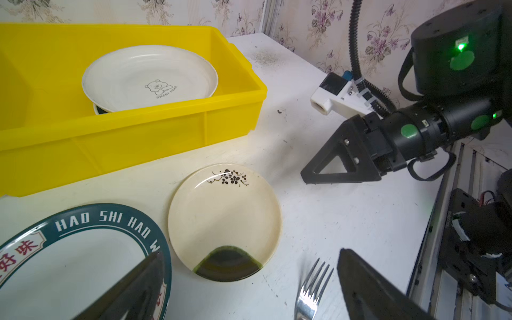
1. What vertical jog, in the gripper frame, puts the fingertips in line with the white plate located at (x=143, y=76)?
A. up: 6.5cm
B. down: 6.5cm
A
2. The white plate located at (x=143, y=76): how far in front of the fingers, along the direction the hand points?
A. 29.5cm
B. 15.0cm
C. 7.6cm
A
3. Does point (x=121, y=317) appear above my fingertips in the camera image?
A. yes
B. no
B
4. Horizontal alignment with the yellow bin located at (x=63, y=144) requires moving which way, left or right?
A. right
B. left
B
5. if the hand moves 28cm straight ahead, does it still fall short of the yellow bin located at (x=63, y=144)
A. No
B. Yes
A
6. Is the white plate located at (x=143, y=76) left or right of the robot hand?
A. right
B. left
B
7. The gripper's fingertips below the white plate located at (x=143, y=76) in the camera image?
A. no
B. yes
B
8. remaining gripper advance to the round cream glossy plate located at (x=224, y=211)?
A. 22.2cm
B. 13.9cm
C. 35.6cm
B
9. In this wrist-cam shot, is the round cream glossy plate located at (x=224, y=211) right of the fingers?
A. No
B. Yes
A
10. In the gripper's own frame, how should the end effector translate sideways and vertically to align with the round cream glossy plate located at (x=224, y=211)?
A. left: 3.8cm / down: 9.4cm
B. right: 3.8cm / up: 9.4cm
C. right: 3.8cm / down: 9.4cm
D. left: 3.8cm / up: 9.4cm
A
